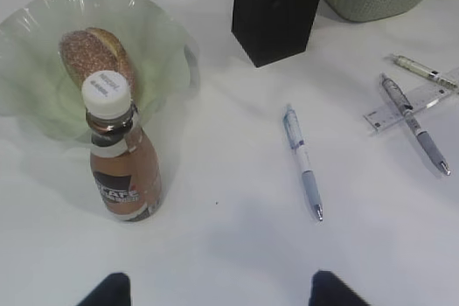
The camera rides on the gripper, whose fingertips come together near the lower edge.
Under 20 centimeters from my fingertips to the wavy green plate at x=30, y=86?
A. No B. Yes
A. No

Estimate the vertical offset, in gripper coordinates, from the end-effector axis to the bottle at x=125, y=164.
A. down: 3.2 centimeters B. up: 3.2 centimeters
A. down: 3.2 centimeters

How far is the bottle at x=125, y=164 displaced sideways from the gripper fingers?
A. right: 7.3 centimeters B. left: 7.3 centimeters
B. left: 7.3 centimeters

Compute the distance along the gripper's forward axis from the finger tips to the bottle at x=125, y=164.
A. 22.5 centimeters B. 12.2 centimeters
A. 22.5 centimeters

